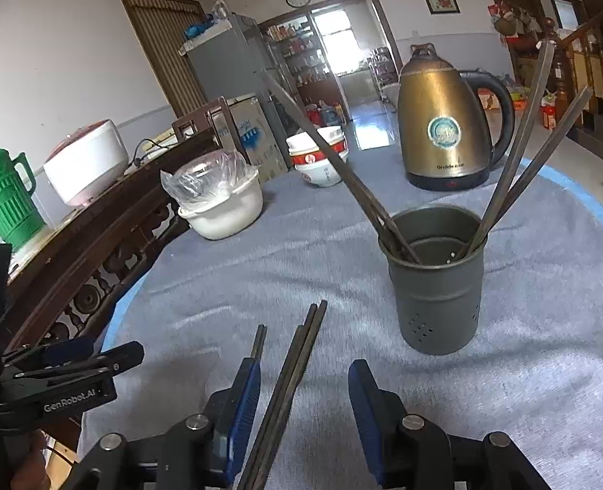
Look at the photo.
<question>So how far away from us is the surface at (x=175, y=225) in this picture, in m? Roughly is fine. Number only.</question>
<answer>0.76</answer>
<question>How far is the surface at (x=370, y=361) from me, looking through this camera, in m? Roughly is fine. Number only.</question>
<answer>0.24</answer>
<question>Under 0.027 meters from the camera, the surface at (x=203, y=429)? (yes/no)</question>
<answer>No.</answer>
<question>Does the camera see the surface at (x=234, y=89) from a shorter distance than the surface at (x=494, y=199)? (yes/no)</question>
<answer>No.</answer>
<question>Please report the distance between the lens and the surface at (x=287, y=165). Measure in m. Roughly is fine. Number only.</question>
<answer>2.90</answer>
